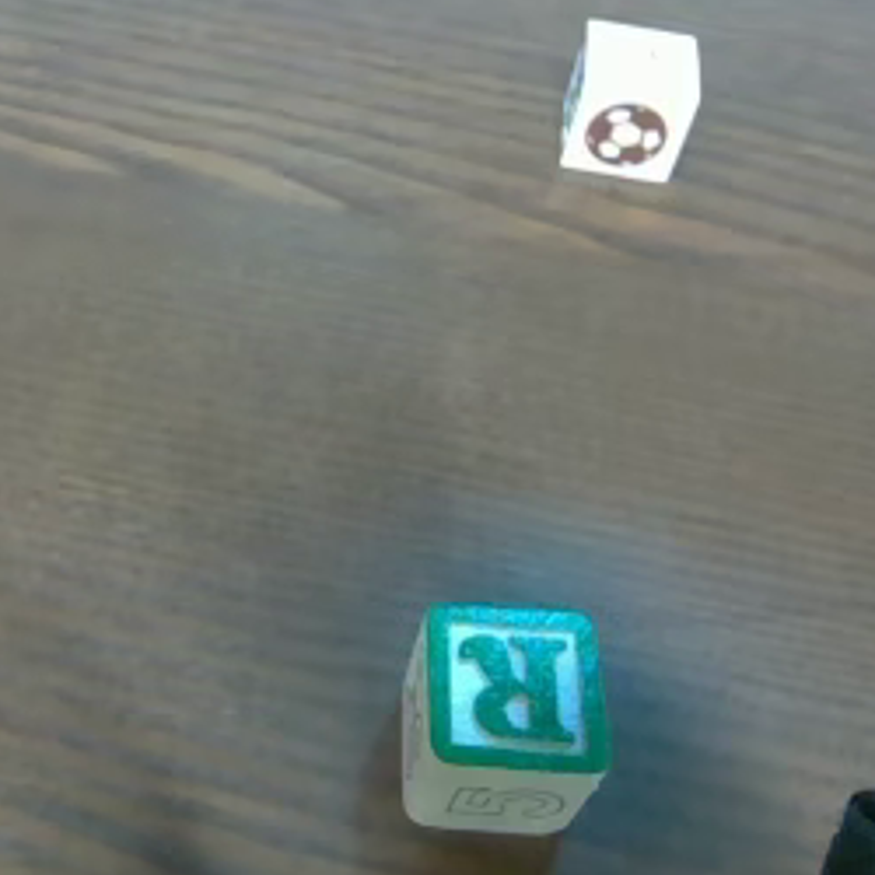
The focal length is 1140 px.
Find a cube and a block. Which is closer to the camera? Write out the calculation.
Cube: pixel (505, 726), depth ≈ 18.8 cm
Block: pixel (638, 78), depth ≈ 29.9 cm
Comparison: 18.8 < 29.9
Closer: cube
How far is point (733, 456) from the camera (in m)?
0.263
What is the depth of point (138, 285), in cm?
28.5
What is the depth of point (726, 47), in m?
0.361
